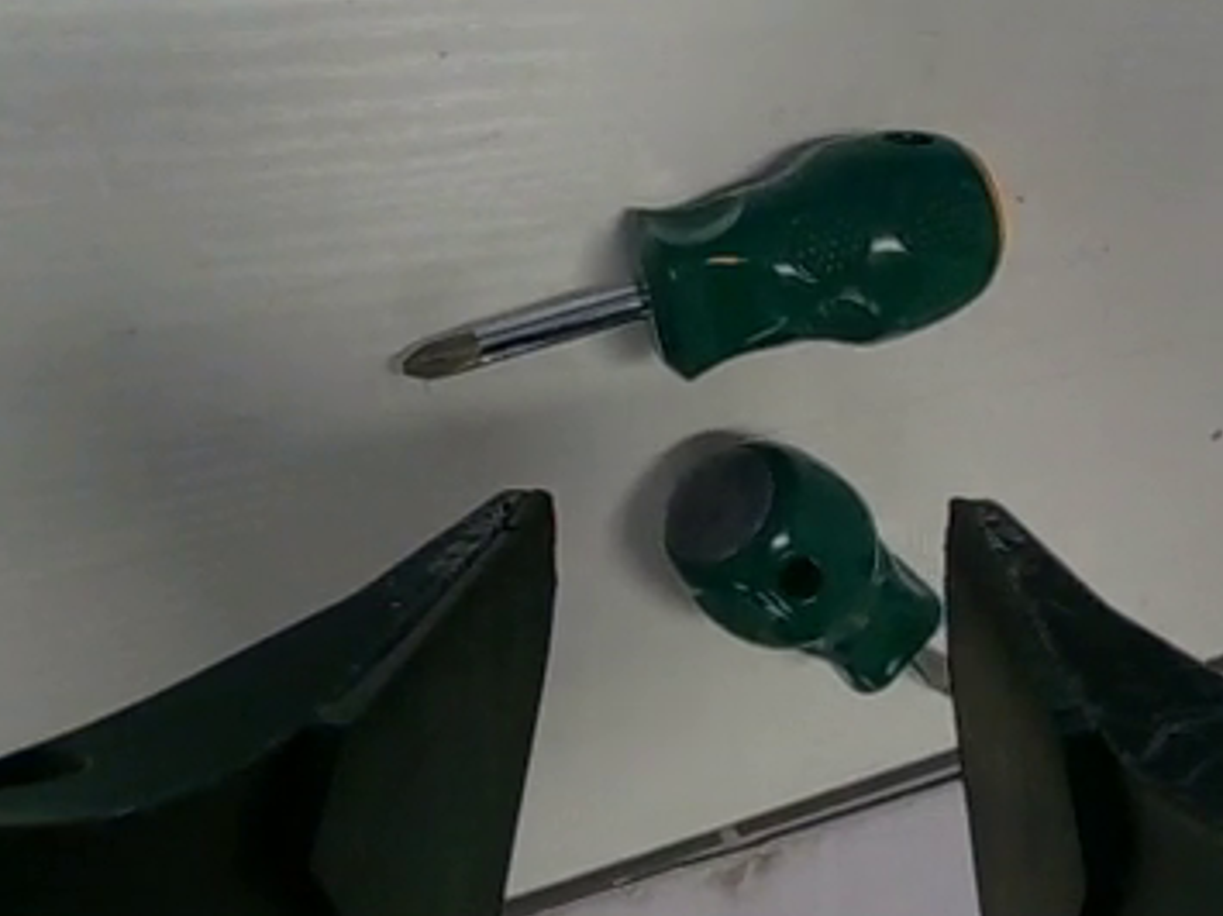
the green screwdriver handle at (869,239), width 0.032m.
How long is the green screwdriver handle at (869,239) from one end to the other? 0.059m.
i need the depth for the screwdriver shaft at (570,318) 0.223m.
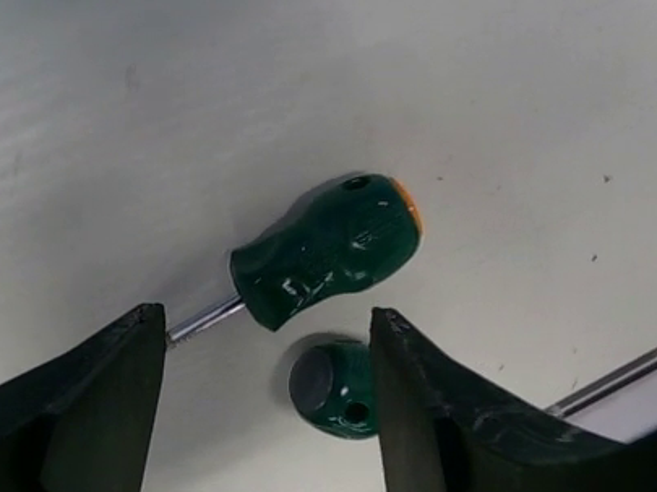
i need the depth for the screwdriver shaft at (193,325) 0.215m.
